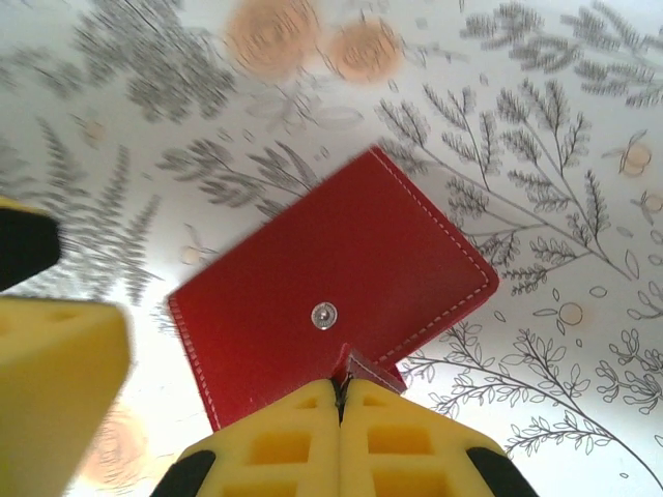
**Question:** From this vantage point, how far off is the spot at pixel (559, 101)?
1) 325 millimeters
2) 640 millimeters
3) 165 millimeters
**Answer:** 3) 165 millimeters

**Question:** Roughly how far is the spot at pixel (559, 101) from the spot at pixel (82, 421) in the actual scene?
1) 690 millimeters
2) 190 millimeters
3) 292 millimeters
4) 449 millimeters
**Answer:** 2) 190 millimeters

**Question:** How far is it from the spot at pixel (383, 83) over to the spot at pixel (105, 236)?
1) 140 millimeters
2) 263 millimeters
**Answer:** 1) 140 millimeters

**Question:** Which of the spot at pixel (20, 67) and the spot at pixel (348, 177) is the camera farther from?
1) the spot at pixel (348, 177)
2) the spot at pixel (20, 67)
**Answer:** 2) the spot at pixel (20, 67)

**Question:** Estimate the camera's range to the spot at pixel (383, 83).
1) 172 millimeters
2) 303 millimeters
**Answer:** 1) 172 millimeters

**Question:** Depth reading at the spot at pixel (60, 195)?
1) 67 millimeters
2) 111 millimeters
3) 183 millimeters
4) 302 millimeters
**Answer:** 3) 183 millimeters

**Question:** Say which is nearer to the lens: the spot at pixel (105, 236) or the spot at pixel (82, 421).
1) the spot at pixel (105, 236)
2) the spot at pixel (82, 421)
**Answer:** 2) the spot at pixel (82, 421)

